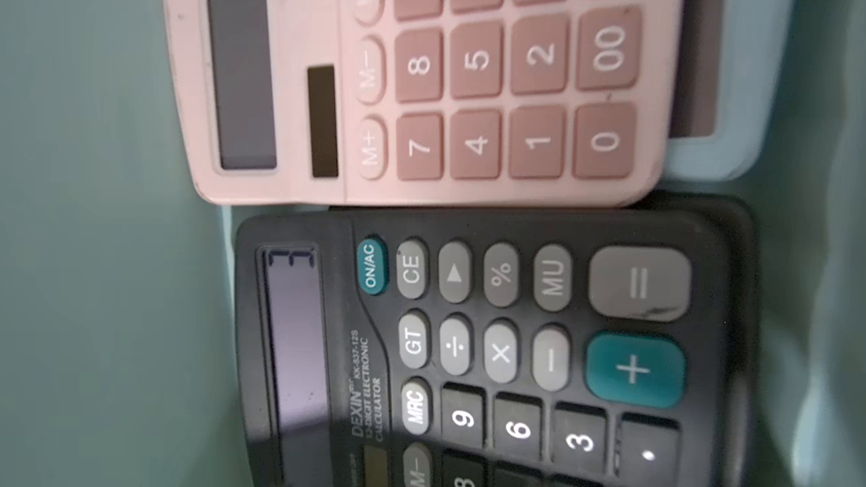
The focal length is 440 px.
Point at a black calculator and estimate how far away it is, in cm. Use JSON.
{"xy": [467, 353], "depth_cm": 13.3}
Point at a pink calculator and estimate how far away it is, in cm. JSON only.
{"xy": [423, 22], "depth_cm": 11.9}
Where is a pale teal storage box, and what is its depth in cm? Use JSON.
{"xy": [26, 461], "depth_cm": 10.9}
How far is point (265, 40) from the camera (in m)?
0.136
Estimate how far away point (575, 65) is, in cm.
10.9
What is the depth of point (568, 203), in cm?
11.6
